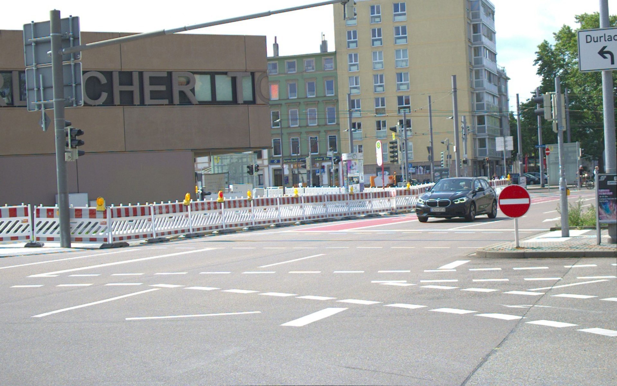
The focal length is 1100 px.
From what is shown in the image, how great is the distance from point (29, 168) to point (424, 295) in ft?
98.7

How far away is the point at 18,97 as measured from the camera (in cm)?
4784

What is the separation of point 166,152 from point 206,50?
4.50 metres

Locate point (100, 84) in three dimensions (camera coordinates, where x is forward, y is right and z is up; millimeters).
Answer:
(42859, -8016, 4041)

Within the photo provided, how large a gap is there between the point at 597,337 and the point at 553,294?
140 inches

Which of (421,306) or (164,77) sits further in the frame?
(164,77)

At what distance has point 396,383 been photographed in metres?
7.92

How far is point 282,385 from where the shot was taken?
313 inches

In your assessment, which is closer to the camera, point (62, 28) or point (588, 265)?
point (588, 265)

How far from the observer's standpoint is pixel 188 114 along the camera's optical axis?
146 ft

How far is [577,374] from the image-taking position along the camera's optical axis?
320 inches

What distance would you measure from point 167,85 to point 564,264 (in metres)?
28.6

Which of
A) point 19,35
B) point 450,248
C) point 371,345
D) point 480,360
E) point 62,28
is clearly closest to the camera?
point 480,360

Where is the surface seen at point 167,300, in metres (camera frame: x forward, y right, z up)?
(13.67, -1.72, -1.37)

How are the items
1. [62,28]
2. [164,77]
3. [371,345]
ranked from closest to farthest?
[371,345] < [62,28] < [164,77]

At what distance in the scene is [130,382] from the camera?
26.6 feet

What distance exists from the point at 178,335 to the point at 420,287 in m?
4.83

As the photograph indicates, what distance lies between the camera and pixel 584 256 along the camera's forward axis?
718 inches

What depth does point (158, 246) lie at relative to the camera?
84.1 feet

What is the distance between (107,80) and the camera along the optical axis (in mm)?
43100

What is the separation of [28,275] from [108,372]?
9951mm

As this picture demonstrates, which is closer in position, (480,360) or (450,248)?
(480,360)

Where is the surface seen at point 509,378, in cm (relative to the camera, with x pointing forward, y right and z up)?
(809, 149, -138)
